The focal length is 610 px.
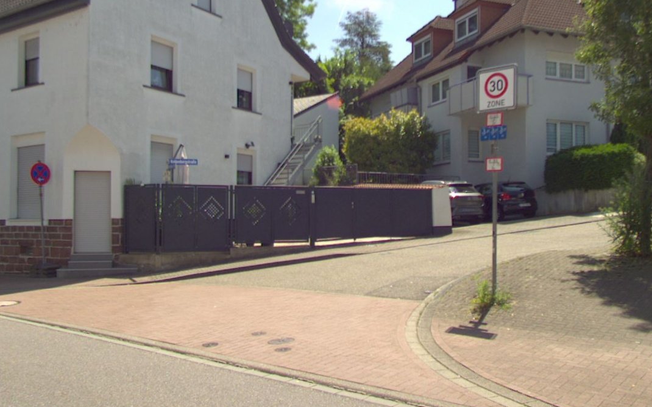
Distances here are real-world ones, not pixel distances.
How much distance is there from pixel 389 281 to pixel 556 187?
13.3 m

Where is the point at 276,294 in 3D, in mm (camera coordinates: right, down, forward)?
(-923, 1669, 11380)

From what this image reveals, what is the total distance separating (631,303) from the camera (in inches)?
335

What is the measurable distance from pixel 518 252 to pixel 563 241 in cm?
206

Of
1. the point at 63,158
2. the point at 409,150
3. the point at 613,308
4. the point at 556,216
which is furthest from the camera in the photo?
the point at 409,150

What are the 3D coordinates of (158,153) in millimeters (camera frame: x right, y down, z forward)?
(-4848, -1420, 17442)

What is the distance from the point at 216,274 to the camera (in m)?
14.4

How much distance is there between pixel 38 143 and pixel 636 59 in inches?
584

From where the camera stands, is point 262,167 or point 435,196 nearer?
point 435,196

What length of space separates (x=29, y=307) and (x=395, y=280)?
6954 mm

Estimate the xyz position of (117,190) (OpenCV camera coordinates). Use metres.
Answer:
(-5.54, -0.32, 15.97)

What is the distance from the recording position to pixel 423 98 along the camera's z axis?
1155 inches

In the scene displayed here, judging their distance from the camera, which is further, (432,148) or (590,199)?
(432,148)

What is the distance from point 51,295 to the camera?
12657 mm

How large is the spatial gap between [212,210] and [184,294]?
162 inches

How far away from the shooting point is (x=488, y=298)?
8775 mm

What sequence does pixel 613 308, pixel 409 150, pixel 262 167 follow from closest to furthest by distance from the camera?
pixel 613 308
pixel 262 167
pixel 409 150

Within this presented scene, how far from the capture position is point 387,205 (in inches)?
703

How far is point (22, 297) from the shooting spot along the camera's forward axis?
1254 centimetres

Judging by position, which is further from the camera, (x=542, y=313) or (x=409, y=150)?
(x=409, y=150)

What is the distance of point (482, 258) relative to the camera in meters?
13.5

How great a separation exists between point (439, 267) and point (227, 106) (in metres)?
9.94

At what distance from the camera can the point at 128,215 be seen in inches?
621
